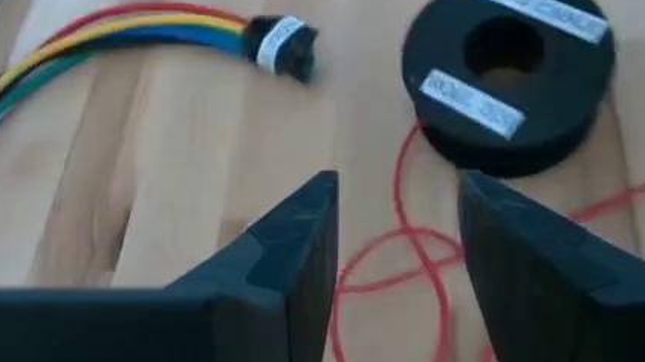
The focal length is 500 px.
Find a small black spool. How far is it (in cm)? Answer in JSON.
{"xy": [491, 29], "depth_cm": 17.3}
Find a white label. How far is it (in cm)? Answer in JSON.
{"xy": [557, 14], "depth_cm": 16.4}
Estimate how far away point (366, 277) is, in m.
0.17
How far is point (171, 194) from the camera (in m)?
0.21
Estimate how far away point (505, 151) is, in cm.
15.1
